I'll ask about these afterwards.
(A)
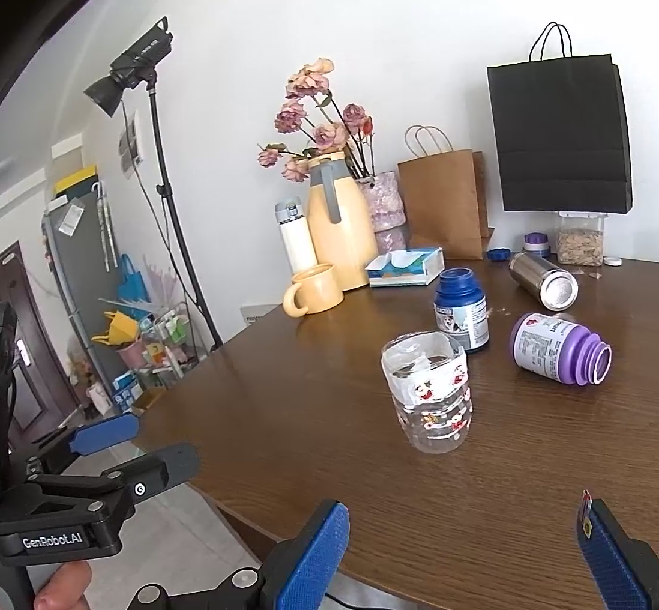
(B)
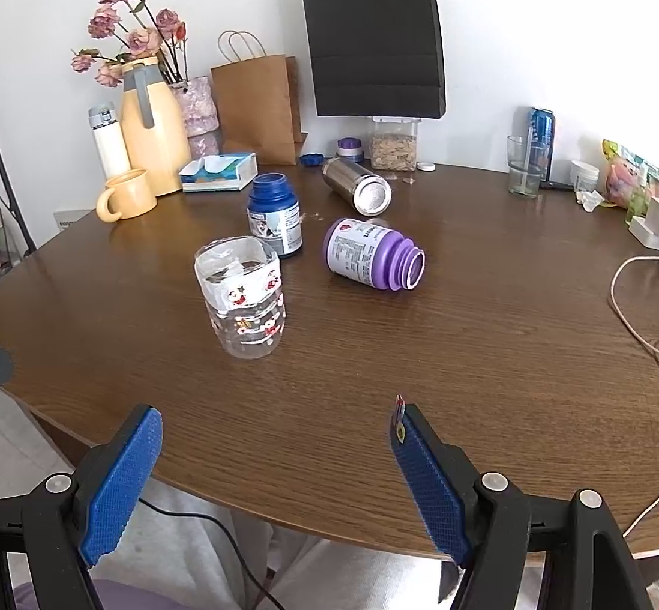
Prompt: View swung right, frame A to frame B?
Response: yes

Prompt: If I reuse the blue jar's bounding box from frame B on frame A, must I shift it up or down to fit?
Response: down

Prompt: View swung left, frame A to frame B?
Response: no

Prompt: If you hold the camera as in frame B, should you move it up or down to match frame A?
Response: up

